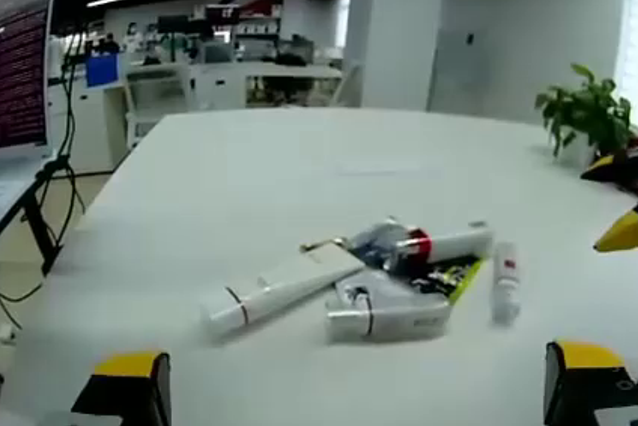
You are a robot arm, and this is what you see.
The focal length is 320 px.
If the potted plant at x=586, y=112 marks the destination, how far should the white tube at x=232, y=307 travel left/right, up/down and forward/back as the camera sees it?
=> 84.2 cm to the right, then 38.2 cm up, then 51.3 cm forward.
In terms of the image's left and right, which way does the bottle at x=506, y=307 go to reach the white tube?
=> Left.
quick one: in the image, would the bottle go down or up to get to the potted plant?
=> Up.
Would the white tube be narrow enough to fit between fingers spread 8 cm apart? Reply YES or NO.
=> YES.
